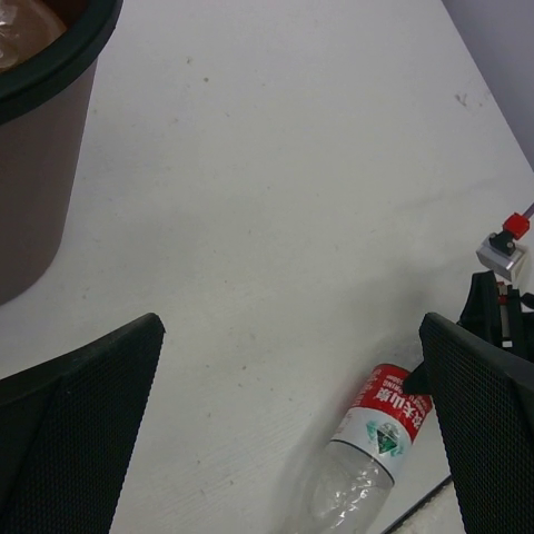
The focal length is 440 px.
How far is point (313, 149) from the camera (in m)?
0.512
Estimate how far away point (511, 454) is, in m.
0.089
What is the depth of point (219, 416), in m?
0.362
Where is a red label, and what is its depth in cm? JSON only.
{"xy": [381, 394], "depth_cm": 39.2}
